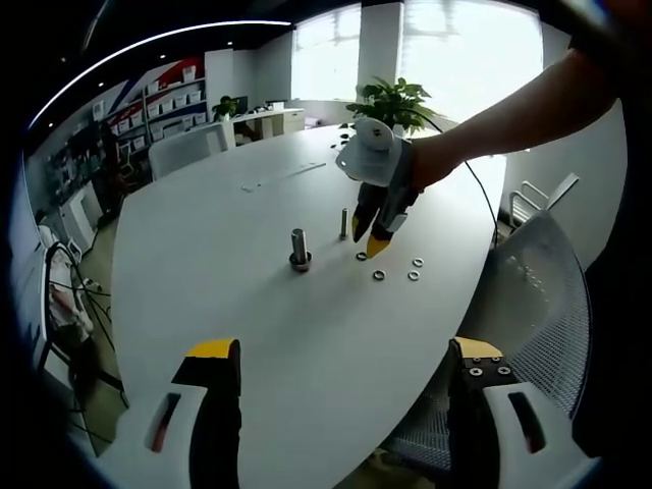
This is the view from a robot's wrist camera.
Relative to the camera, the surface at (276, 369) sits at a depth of 21.4 cm.
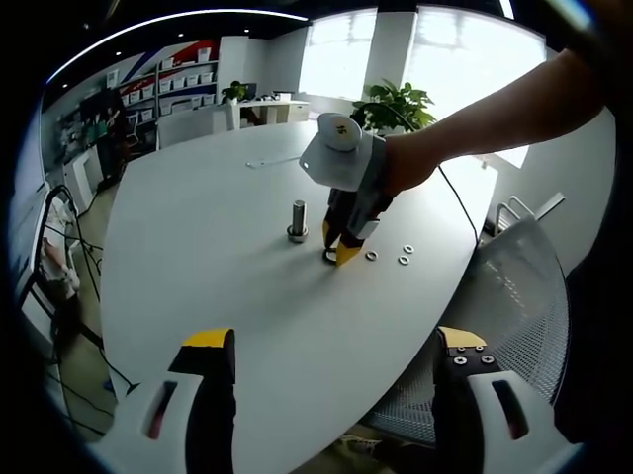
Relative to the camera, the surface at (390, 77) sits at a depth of 216.7 cm.
